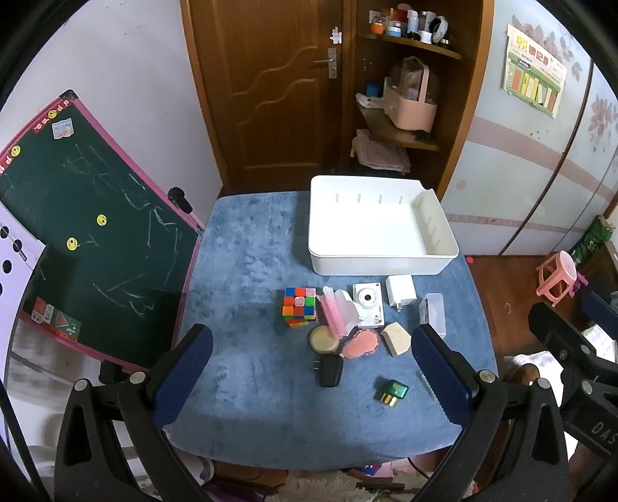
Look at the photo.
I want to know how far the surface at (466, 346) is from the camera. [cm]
From where the picture was taken, the surface at (466, 346) is about 37.4 centimetres away.
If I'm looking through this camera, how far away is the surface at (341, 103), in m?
The distance between the lens and the surface at (341, 103) is 1.129 metres.
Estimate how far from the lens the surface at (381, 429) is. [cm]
The surface at (381, 429) lies at roughly 30.6 centimetres from the camera.
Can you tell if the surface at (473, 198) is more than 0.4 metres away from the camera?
yes
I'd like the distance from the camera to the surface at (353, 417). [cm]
The camera is separated from the surface at (353, 417) by 32.3 centimetres.
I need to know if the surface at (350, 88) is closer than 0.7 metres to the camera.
no
